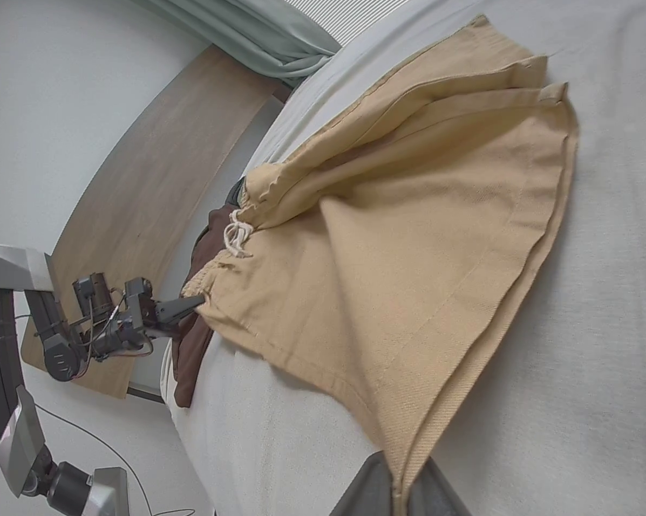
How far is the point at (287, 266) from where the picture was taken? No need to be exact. about 29 cm
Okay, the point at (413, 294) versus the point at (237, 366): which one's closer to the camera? the point at (413, 294)
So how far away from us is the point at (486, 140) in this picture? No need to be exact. about 15 cm
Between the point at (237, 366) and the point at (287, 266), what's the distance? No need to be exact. about 15 cm
